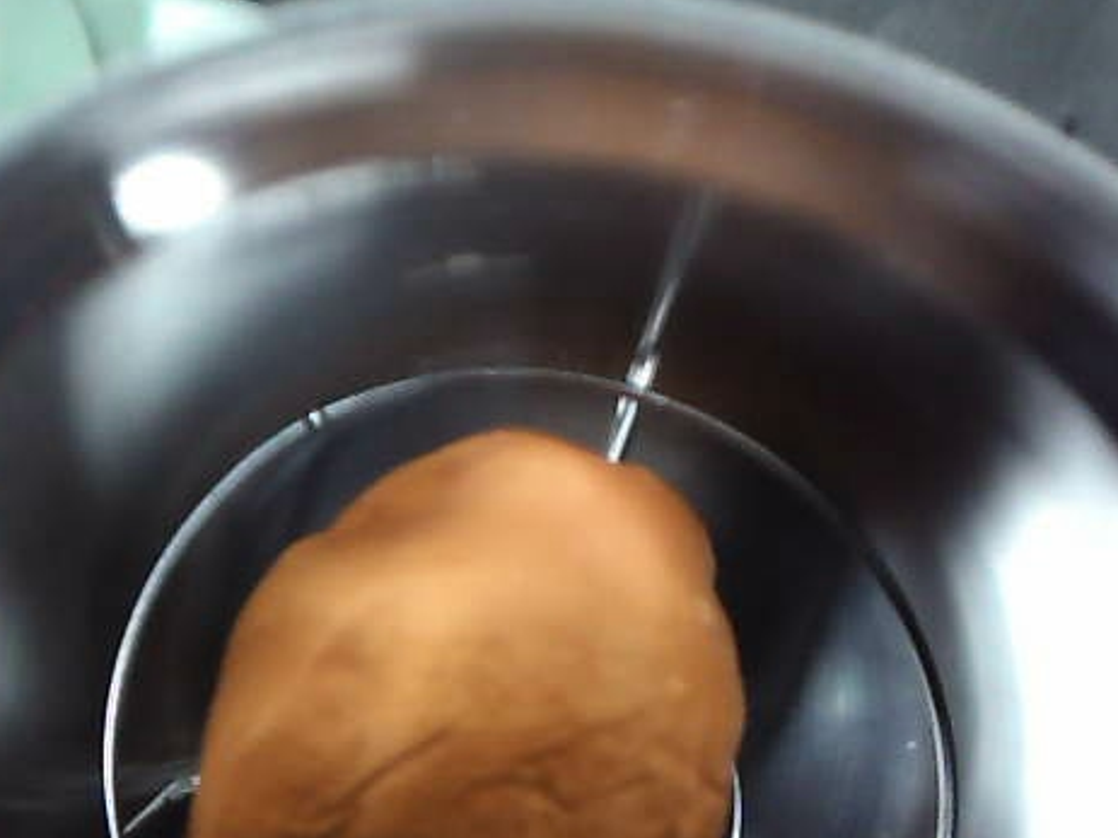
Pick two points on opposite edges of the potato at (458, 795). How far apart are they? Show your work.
Physical span ~ 4.3 cm
Edges: (199, 778), (725, 814)
Apparent span = sqrt((725 - 199)**2 + (814 - 778)**2) = 527 px
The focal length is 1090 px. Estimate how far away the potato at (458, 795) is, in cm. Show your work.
Depth = focal length * physical span / apparent span = 1090 * 4.3 / 527 = 8.9 cm
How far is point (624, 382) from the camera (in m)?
0.12
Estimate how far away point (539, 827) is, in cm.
8.6
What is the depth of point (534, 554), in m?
0.09
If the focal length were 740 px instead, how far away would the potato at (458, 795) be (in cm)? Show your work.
Depth = focal length * physical span / apparent span = 740 * 4.3 / 527 = 6.0 cm
